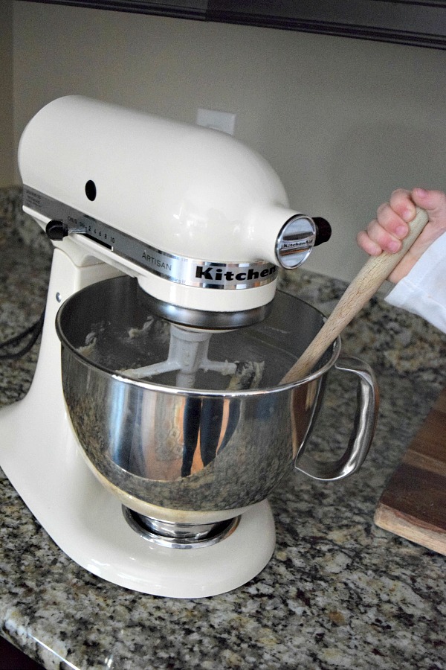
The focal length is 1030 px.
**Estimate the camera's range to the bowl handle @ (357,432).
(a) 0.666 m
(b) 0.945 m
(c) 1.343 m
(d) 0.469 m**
(b) 0.945 m

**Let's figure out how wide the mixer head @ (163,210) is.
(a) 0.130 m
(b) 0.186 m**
(a) 0.130 m

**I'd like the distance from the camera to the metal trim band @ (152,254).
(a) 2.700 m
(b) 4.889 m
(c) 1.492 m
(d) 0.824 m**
(d) 0.824 m

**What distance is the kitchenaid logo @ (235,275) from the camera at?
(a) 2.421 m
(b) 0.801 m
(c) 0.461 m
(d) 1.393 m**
(b) 0.801 m

